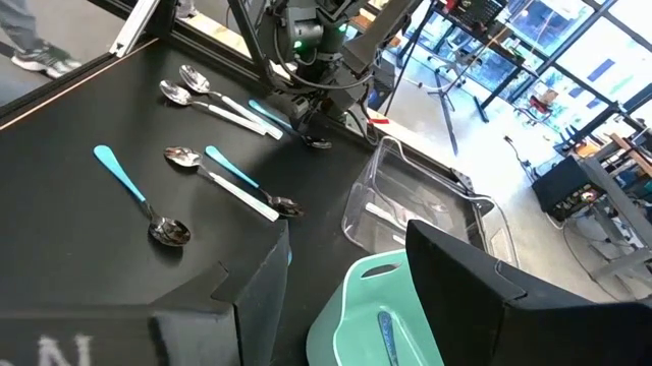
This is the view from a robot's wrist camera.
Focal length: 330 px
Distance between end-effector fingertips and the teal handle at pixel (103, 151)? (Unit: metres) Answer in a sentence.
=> Measured at the fingertips, my distance to the teal handle at pixel (103, 151) is 0.405 metres.
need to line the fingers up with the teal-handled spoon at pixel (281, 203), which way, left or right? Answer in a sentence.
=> Measured against the claw, the teal-handled spoon at pixel (281, 203) lies left.
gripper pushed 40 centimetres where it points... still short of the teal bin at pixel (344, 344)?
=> No.
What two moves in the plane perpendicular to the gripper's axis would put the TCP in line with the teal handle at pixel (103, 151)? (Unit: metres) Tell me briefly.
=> Shift 0.279 metres left and 0.054 metres down.
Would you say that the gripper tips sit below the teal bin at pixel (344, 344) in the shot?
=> No.
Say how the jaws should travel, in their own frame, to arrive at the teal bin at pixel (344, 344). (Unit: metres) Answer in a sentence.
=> The gripper should go 0.013 metres right, 0.259 metres down and 0.194 metres forward.
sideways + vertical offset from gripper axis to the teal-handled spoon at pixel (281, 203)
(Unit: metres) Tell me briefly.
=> You'd move 0.072 metres left and 0.144 metres down.
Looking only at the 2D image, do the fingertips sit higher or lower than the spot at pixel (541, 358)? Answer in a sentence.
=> The fingertips are higher in the 2D image.
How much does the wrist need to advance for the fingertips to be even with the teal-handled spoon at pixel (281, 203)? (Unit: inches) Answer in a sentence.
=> The forward distance from the fingertips along the gripper's pointing direction to the teal-handled spoon at pixel (281, 203) is 13.2 inches.
